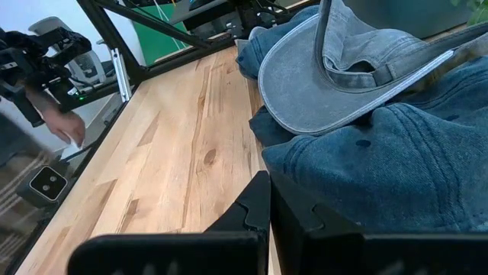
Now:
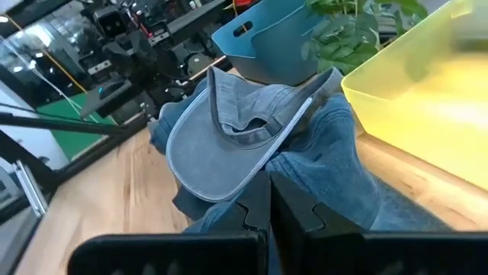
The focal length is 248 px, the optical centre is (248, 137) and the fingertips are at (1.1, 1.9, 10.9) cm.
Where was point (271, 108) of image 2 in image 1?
[386, 55]
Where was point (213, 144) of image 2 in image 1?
[307, 76]
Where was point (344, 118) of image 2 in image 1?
out of view
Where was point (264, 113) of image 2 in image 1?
[375, 58]
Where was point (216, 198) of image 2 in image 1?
[301, 131]
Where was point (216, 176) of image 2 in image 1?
[305, 109]
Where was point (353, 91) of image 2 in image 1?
out of view
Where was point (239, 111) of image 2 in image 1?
[344, 50]
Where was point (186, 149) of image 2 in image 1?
[279, 73]
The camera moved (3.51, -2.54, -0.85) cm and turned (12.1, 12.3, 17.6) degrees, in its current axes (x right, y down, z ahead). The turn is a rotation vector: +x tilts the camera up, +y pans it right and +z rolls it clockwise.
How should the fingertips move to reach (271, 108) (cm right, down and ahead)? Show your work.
Same point in image 1: (386, 55)
Lens distortion: small
Corrected for the turn = (386, 55) rotated by (-12.1, -12.3, -17.6) degrees = (299, 88)
Parallax in x = 299 − 271 = 28 px
Pixels from centre = 299 − 248 = 51 px
Depth = (focal length × move right − pixels from centre × move ahead) / parallax = (248 × 3.51 − 51 × (-0.85)) / 28 = (870.48 − (-43.35)) / 28 = 913.83 / 28 = 32.6 cm
Right of the camera = (x − centre x) × depth / focal length = (271 − 248) × 32.6 / 248 = 3.0 cm
Down from the camera = (y − centre y) × depth / focal length = (108 − 137) × 32.6 / 248 = -3.8 cm
From the fingertips = (right, down, depth) − fingertips = (3.0, -3.8, 32.6) − (1.1, 1.9, 10.9) = (1.9, -5.7, 21.7) cm
Between the fingers? no
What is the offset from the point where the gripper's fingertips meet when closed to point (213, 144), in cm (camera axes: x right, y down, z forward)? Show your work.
Same point in image 1: (307, 76)
Lens distortion: small
Corrected for the turn = (307, 76) rotated by (-12.1, -12.3, -17.6) degrees = (240, 123)
Parallax in x = 240 − 213 = 27 px
Pixels from centre = 240 − 248 = -8 px
Depth = (focal length × move right − pixels from centre × move ahead) / parallax = (248 × 3.51 − (-8) × (-0.85)) / 27 = (870.48 − 6.8) / 27 = 863.68 / 27 = 32.0 cm
Right of the camera = (x − centre x) × depth / focal length = (213 − 248) × 32.0 / 248 = -4.5 cm
Down from the camera = (y − centre y) × depth / focal length = (144 − 137) × 32.0 / 248 = 0.9 cm
From the fingertips = (right, down, depth) − fingertips = (-4.5, 0.9, 32.0) − (1.1, 1.9, 10.9) = (-5.6, -1.0, 21.1) cm
Between the fingers? no
